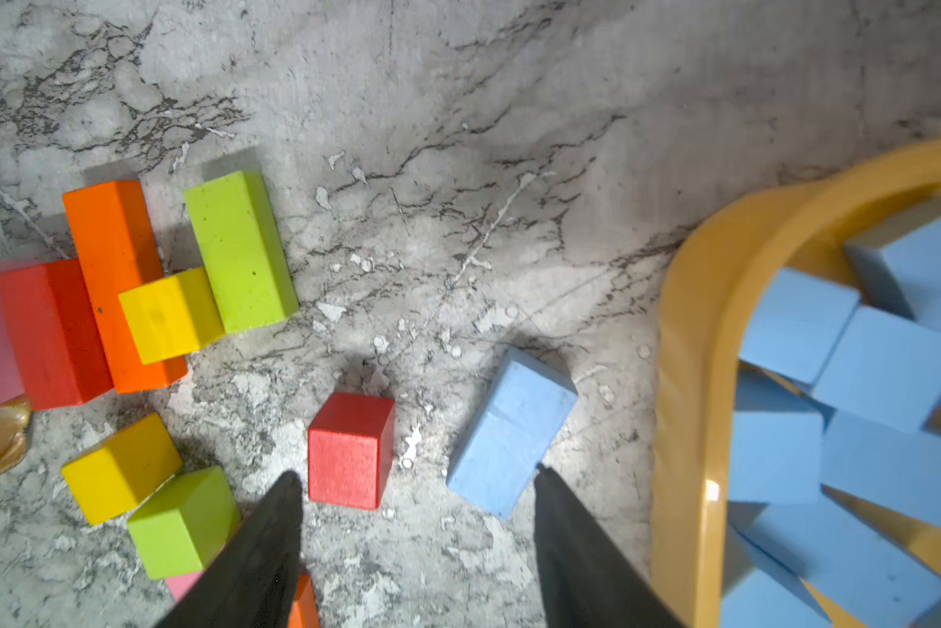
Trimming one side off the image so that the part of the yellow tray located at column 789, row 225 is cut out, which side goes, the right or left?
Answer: right
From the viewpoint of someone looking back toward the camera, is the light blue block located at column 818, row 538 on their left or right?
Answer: left
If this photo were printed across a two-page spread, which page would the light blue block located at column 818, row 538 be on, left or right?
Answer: right
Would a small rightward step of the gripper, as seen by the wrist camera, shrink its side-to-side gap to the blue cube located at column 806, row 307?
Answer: yes
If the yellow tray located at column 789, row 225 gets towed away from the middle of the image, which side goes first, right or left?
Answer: right
